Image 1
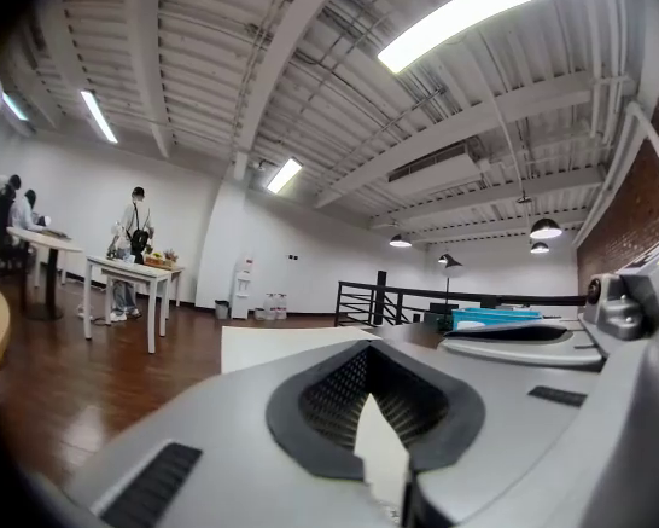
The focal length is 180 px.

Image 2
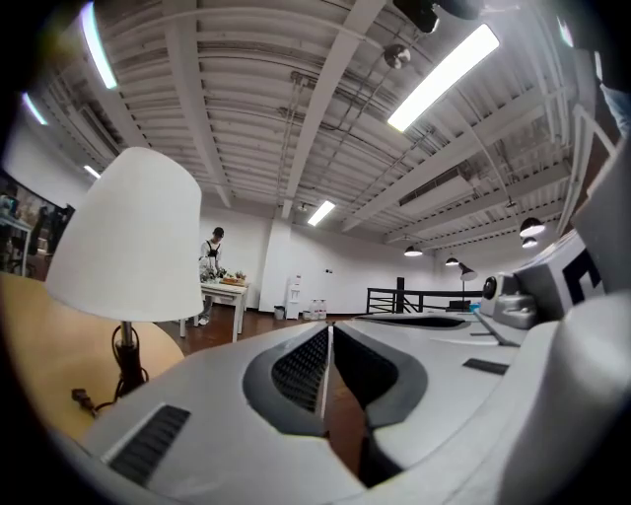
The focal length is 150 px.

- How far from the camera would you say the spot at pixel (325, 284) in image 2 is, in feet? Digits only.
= 13.3
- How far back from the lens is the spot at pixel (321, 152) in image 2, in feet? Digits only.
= 6.9
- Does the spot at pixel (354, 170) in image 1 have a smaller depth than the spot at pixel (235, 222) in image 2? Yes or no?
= yes
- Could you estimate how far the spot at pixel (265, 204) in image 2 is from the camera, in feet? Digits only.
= 12.7
